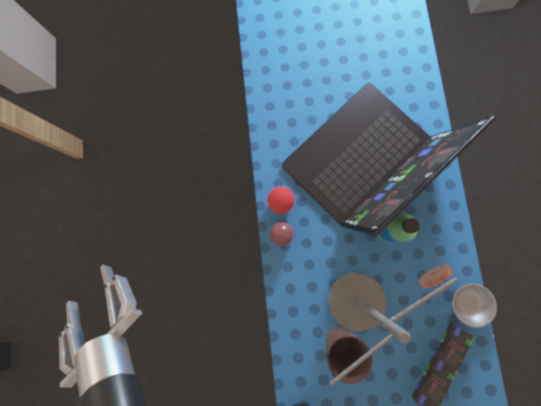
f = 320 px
Distance (the surface at 201,326, the laptop at pixel 374,161) (centimetres): 128.9
measured depth of the surface at 142,195 (centimetres): 175.5
farther of the surface at 201,326 and the gear at pixel 435,276: surface at 201,326
camera-to-laptop at pixel 374,161 distance (centimetres): 77.6
depth at the bottle at pixel 401,229 (centimetres): 63.8
the surface at 394,195 range from camera (centimetres): 63.9
Euclidean distance the bottle at pixel 401,229 to the box at pixel 443,366 (centimetres): 32.0
